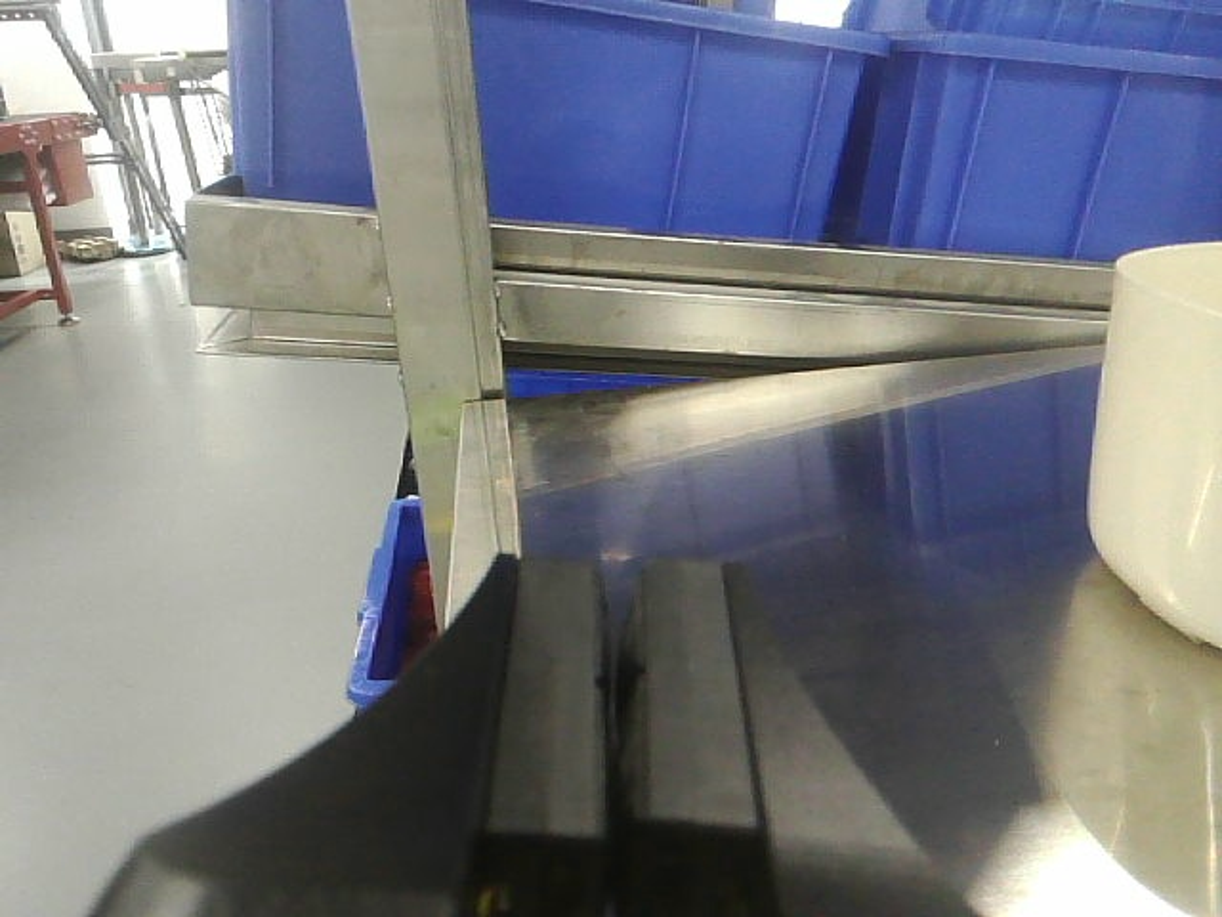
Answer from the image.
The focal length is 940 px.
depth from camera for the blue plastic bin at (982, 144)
66.6 centimetres.

